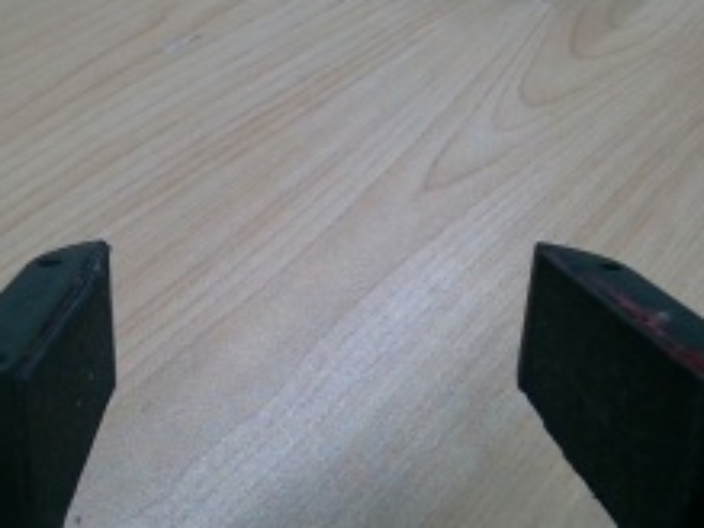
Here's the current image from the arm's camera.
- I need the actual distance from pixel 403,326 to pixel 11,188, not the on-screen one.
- 13.0 cm
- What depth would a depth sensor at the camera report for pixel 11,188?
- 20.7 cm
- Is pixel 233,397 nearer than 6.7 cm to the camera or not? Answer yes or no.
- no
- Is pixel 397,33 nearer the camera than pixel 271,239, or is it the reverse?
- pixel 271,239
